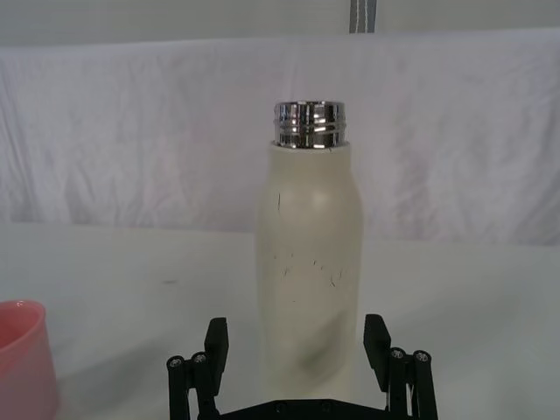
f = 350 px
Input: Do you think the spot at x=477, y=199 or the spot at x=406, y=12 is closer to the camera?
Output: The spot at x=477, y=199
Input: I'd like the distance from the camera to the spot at x=482, y=31. A rough figure will do.
Output: 20 in
Input: How much extra distance from the camera does the spot at x=227, y=73 have compared with the spot at x=33, y=403? A rough figure will do.
Output: 12 in
Input: Could you estimate how far the spot at x=167, y=70 is from the camera? A rough figure will do.
Output: 23 in
Input: For this image, determine the depth of the spot at x=272, y=49. A rough figure will do.
Output: 21 in
Input: Measure the straight-line distance from the spot at x=482, y=31 to the spot at x=167, y=70. A rough figure will do.
Output: 19 in
